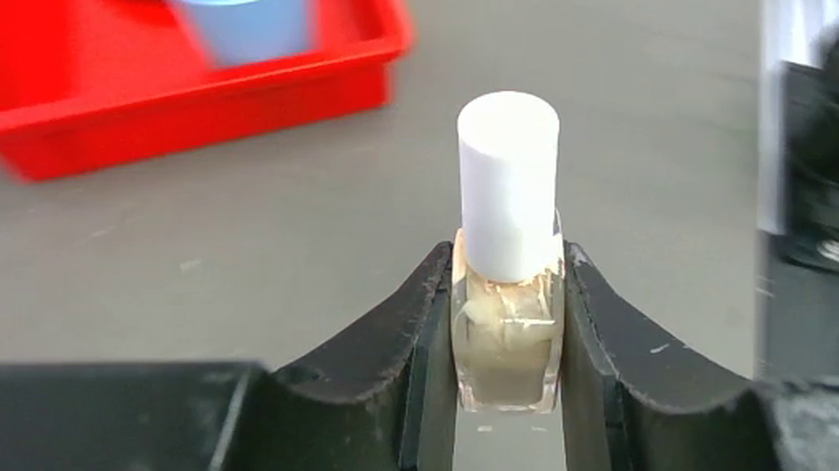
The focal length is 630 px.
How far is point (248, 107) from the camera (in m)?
0.433
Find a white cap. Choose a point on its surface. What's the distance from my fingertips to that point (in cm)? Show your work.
Where the fingertips would meet: pixel (509, 258), depth ≈ 14.9 cm
White cap: pixel (508, 130), depth ≈ 9.3 cm
Ahead = object depth - fingertip depth = 9.3 - 14.9 = -5.6 cm
Right of the fingertips ≈ 0.0 cm
Down from the fingertips ≈ -2.6 cm
Straight-line distance = sqrt(ahead^2 + right^2 + down^2) = sqrt((-5.6)^2 + 0.0^2 + (-2.6)^2) = 6.2 cm
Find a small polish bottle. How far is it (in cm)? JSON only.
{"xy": [508, 248], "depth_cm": 10.3}
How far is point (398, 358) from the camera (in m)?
0.082
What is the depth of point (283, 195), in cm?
44.1
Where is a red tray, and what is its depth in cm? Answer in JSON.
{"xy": [107, 106], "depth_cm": 37.5}
